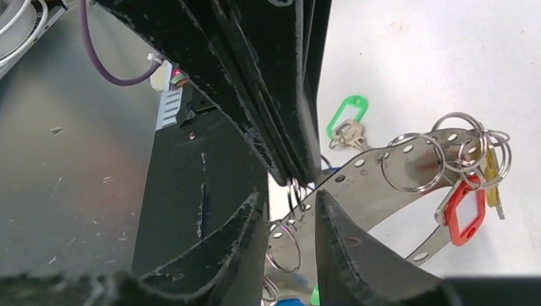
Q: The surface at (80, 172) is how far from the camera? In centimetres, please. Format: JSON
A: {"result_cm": 45.7}
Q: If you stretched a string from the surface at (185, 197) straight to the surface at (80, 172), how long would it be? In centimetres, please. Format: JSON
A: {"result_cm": 15.5}
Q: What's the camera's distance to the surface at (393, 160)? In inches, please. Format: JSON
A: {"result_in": 6.3}
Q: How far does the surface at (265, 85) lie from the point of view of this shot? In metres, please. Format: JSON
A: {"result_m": 0.112}
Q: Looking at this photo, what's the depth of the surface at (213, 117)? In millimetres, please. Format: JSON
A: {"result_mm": 423}
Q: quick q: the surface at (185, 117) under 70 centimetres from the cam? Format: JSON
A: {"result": true}
